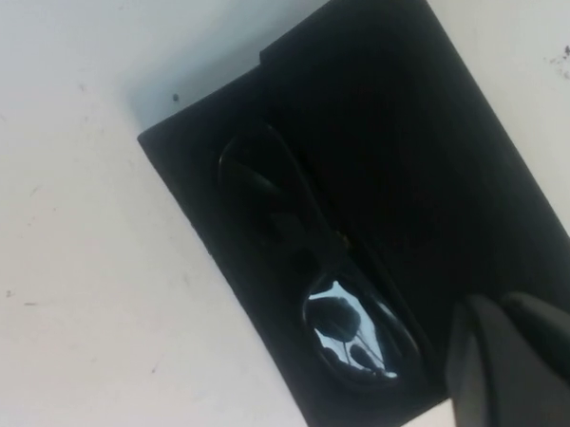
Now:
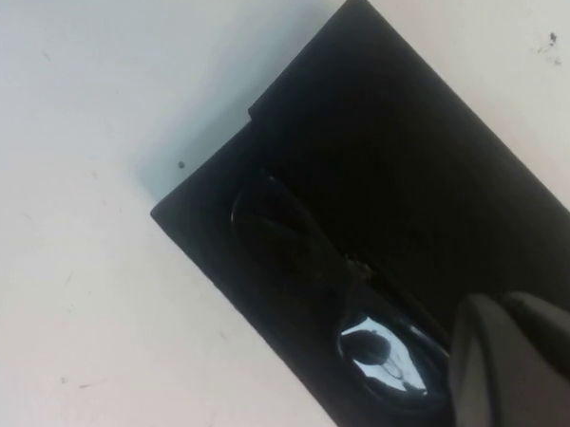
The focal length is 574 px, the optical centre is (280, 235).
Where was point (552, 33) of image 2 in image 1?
[567, 46]
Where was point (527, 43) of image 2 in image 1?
[542, 50]
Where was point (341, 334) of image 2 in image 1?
[309, 298]
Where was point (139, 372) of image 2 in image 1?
[91, 299]
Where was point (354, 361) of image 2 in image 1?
[314, 328]
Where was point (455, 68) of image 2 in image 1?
[468, 60]
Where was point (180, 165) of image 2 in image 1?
[175, 98]
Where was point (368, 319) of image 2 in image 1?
[339, 287]
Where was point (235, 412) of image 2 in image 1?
[183, 357]
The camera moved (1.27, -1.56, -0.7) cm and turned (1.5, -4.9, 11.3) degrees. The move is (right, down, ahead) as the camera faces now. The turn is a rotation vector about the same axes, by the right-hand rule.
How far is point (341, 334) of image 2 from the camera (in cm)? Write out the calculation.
In image 1: (309, 298)
Lens distortion: small
With the camera's turn undone = (309, 298) rotated by (-1.5, 4.9, -11.3) degrees = (372, 302)
Shift in y = 302 − 334 = -32 px
Pixels from centre = 302 − 235 = 67 px
Depth = (focal length × move down − pixels from centre × move ahead) / shift = (574 × (-1.56) − 67 × (-0.7)) / (-32) = (-895.44 − (-46.9)) / (-32) = -848.54 / (-32) = 26.5 cm
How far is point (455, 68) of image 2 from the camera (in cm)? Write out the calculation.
In image 1: (468, 60)
Lens distortion: small
With the camera's turn undone = (468, 60) rotated by (-1.5, 4.9, -11.3) degrees = (484, 32)
Shift in y = 32 − 68 = -36 px
Pixels from centre = 32 − 235 = -203 px
Depth = (focal length × move down − pixels from centre × move ahead) / shift = (574 × (-1.56) − (-203) × (-0.7)) / (-36) = (-895.44 − 142.1) / (-36) = -1037.54 / (-36) = 28.8 cm
